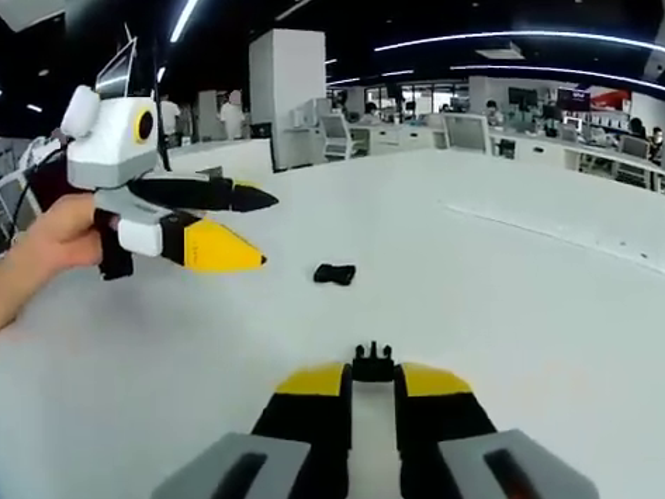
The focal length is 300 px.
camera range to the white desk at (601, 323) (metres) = 0.13
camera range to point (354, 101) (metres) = 5.25
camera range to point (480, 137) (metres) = 2.04
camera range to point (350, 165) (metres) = 0.70
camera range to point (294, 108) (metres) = 4.85
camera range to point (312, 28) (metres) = 4.48
